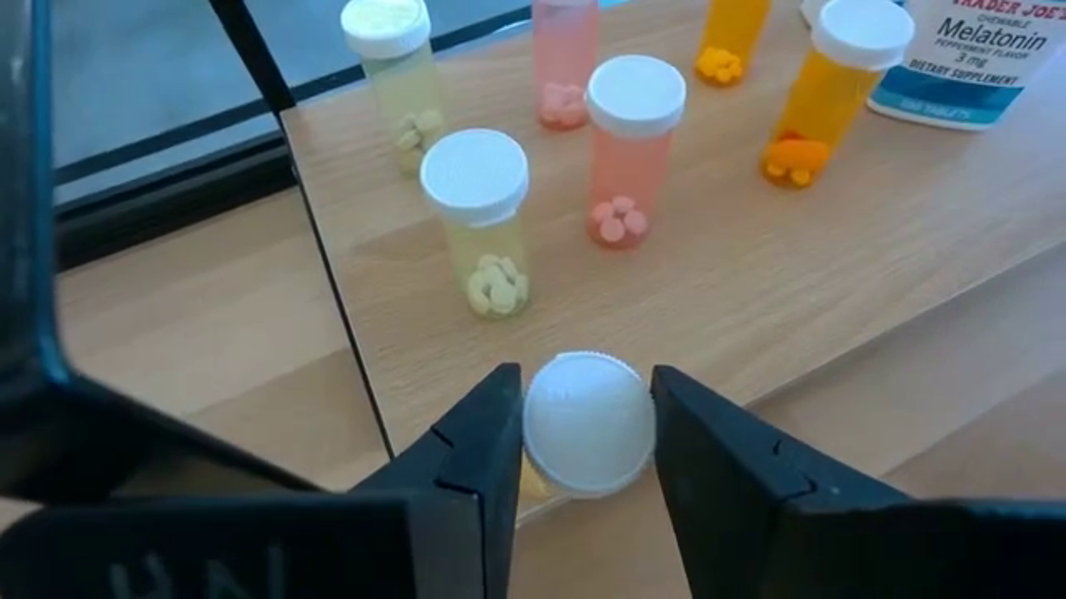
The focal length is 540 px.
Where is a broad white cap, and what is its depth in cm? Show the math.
Position in the image: (475, 165)
Edge pixels: (422, 182), (526, 173)
Apparent size = sqrt((526 - 422)^2 + (182 - 173)^2) = 104 px
True size: about 2.5 cm
Depth = focal length * true size / apparent size = 540 * 2.5 / 104 = 13.0 cm
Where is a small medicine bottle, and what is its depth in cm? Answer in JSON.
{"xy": [635, 97], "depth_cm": 14.6}
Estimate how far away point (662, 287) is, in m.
0.187
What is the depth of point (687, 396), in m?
0.090
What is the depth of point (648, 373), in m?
0.172
